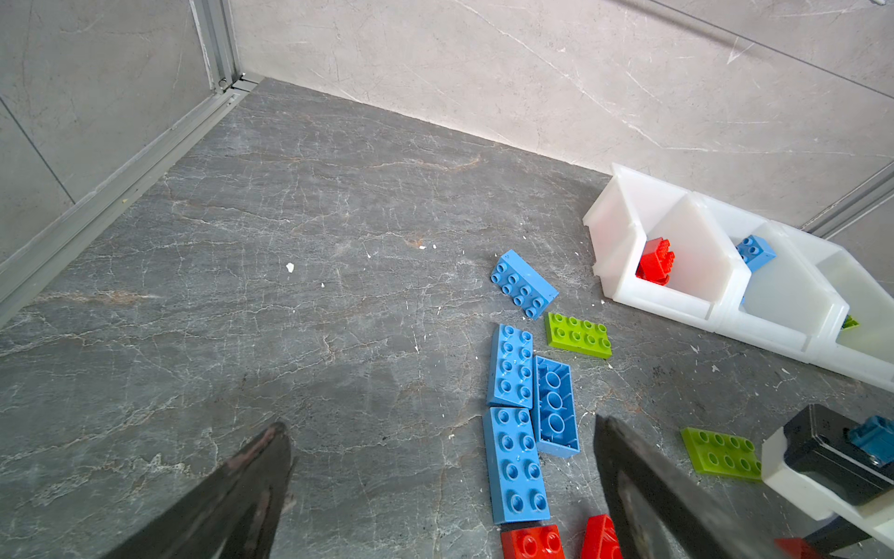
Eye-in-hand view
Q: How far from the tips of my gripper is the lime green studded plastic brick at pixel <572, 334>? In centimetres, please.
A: About 24.8 cm from the lime green studded plastic brick at pixel <572, 334>.
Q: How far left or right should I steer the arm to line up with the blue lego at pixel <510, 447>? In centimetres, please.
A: For the blue lego at pixel <510, 447>: 4.7 cm to the right.
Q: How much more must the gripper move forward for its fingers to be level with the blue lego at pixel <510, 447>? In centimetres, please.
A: Around 8.2 cm to go.
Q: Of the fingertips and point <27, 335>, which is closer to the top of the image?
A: Point <27, 335> is nearer the top of the image than the fingertips.
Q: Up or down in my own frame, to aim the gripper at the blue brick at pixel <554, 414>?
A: To aim directly at the blue brick at pixel <554, 414>, the end effector must shift, in its own frame, down.
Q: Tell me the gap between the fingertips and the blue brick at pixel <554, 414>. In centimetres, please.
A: Around 17.5 cm to the blue brick at pixel <554, 414>.
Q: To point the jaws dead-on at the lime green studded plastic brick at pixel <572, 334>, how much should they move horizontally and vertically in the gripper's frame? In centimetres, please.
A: To center the lime green studded plastic brick at pixel <572, 334> on the tool axis, the gripper moves 12.8 cm to the right and 10.6 cm down.
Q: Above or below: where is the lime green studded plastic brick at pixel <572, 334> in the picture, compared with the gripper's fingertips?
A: The lime green studded plastic brick at pixel <572, 334> appears above the gripper's fingertips in the picture.
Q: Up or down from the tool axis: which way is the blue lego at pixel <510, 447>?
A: In the gripper frame, the vertical direction toward the blue lego at pixel <510, 447> is down.
